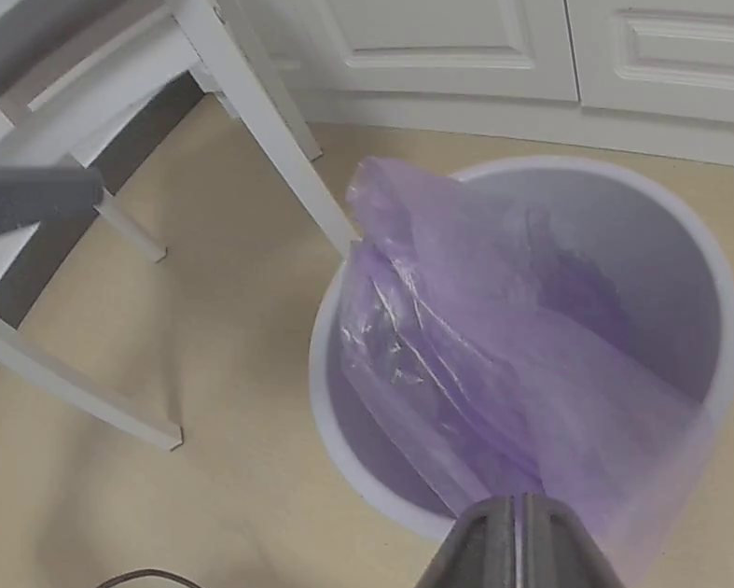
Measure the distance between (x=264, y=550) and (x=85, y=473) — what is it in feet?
1.168

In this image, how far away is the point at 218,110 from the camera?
1.117 meters

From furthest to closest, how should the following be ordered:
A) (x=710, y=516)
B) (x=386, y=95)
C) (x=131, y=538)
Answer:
(x=386, y=95), (x=131, y=538), (x=710, y=516)

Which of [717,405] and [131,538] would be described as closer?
[717,405]

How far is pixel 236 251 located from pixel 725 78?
28.03 inches

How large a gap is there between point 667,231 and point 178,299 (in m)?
0.715

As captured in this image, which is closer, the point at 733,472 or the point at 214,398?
the point at 733,472

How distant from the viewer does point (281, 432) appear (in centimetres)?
55.5

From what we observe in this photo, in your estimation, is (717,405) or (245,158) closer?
(717,405)

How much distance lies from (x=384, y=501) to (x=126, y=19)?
33.1cm

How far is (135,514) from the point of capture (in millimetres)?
588

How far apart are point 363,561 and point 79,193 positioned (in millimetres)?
414

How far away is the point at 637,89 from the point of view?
448mm

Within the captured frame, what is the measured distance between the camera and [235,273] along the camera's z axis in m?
0.748

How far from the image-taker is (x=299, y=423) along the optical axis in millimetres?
551

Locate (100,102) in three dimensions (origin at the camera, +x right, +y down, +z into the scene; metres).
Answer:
(-0.194, -0.127, 0.320)

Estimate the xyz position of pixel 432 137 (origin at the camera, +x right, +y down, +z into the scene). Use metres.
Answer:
(0.095, -0.242, 0.726)

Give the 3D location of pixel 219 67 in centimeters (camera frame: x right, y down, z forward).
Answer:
(-11.3, -15.8, 33.4)

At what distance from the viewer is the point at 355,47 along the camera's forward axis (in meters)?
0.650

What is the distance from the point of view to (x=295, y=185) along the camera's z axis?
1.390ft

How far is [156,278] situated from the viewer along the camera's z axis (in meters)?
0.833

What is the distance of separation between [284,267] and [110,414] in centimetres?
29.9

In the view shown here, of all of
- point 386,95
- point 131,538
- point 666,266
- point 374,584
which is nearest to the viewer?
point 666,266
